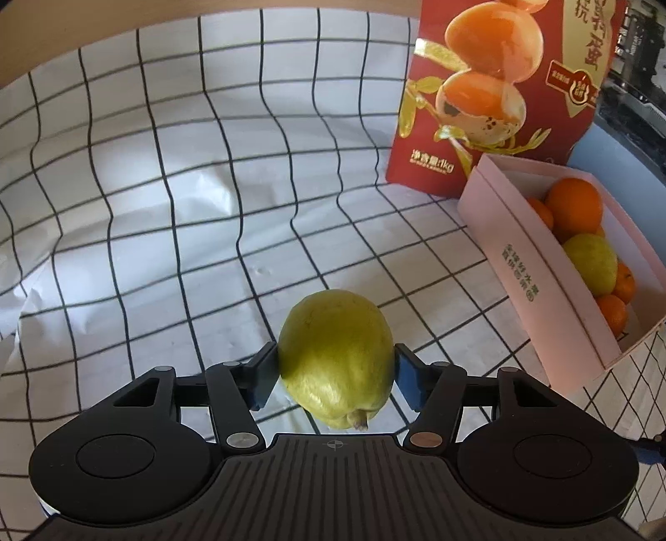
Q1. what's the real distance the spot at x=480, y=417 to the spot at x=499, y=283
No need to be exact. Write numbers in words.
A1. five inches

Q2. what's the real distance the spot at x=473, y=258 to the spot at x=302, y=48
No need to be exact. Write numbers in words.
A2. nine inches

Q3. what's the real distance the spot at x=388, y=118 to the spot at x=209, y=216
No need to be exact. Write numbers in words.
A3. eight inches

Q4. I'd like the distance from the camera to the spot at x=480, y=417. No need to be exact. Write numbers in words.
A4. six inches

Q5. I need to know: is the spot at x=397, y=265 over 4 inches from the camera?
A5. yep

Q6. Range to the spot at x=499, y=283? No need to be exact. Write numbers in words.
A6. nine inches

